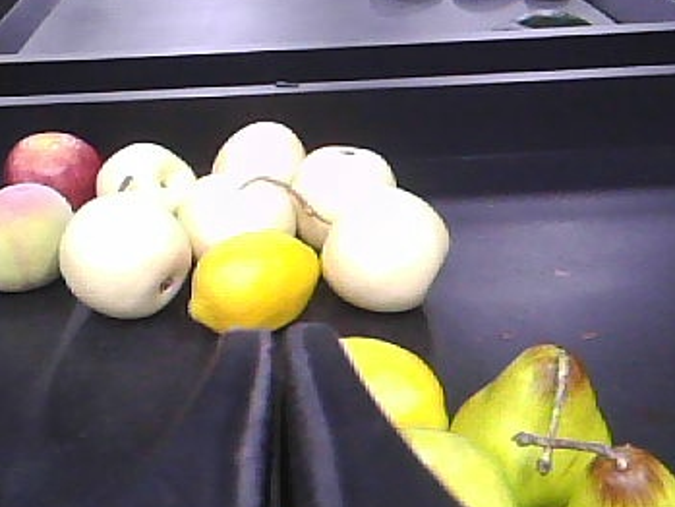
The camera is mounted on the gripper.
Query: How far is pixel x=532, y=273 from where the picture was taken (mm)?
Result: 693 millimetres from the camera.
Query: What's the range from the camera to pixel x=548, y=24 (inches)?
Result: Pixel x=548, y=24 sits about 41.8 inches away.
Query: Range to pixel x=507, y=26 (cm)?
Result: It's 121.2 centimetres away.
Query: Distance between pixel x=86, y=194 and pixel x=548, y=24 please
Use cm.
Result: My estimate is 57.5 centimetres.
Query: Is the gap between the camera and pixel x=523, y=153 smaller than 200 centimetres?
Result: yes
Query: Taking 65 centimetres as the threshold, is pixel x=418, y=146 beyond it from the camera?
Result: yes
